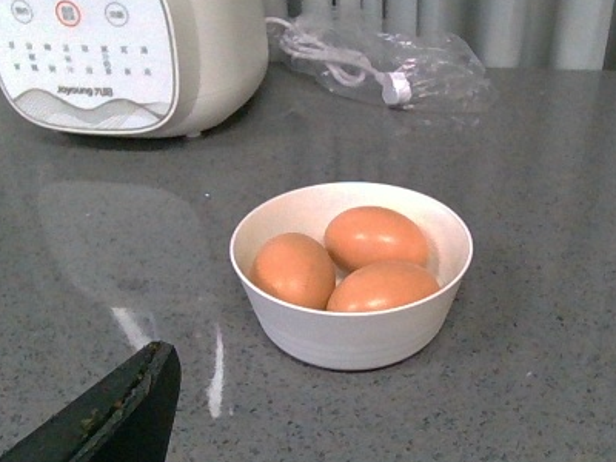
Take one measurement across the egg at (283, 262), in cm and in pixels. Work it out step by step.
True span: about 4.2 cm
Edge pixels: (257, 251), (333, 285)
Span in pixels = sqrt((333 - 257)^2 + (285 - 251)^2) = 83 px
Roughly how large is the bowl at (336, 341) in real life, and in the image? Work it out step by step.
True span: about 10.9 cm
Edge pixels: (239, 276), (462, 276)
Span in pixels = 462 - 239 = 223 px
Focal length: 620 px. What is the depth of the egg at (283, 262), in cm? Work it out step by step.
Distance = focal length * true span / span in pixels = 620 * 4.2 / 83 = 31.4 cm
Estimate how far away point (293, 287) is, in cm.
28.7
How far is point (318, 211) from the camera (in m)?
0.35
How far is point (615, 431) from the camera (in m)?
0.26
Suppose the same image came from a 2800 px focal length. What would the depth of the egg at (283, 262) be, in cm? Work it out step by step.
Distance = focal length * true span / span in pixels = 2800 * 4.2 / 83 = 141.7 cm
